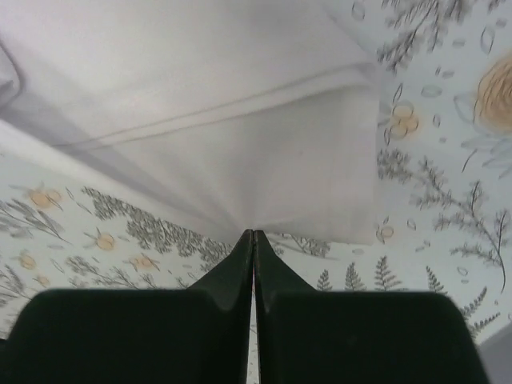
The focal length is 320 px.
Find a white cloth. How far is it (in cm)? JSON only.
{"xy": [120, 74], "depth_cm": 15.2}
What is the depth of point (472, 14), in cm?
12.9
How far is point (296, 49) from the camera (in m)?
0.139
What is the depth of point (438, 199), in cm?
17.3
